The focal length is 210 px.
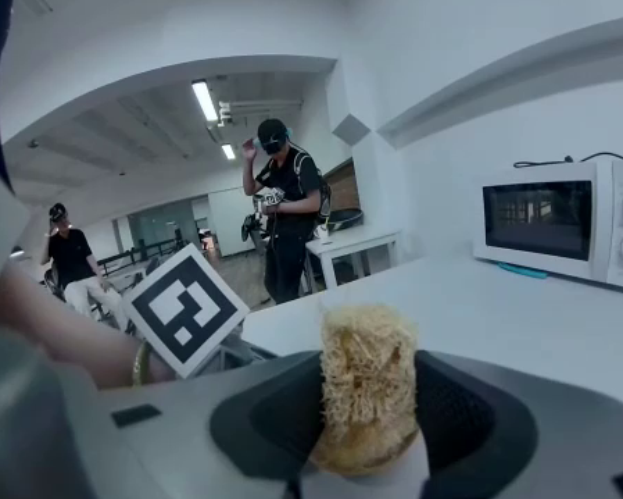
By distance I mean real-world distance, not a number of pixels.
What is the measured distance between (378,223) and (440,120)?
2.853 feet

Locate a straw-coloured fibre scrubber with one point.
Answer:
[368, 378]

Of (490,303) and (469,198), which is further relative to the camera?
(469,198)

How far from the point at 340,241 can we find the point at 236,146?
4700 mm

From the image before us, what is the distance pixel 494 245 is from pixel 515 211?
0.355 feet

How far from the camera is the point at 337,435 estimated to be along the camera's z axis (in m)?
0.09

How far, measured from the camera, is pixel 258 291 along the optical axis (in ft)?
10.01

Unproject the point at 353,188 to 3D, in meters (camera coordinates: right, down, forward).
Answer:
(0.438, -0.675, 2.222)

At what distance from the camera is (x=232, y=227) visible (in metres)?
5.12

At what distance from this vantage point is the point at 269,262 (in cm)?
161.2

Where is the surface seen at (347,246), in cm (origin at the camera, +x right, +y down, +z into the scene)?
(20.1, -1.6, 117.3)

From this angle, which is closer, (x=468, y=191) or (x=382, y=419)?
(x=382, y=419)

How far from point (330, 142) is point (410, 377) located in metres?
2.71

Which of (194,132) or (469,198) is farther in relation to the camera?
(194,132)

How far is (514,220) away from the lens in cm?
33.9

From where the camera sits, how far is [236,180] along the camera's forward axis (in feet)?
16.57

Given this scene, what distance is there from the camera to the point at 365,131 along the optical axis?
141.1cm

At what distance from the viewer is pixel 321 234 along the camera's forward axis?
57.42 inches
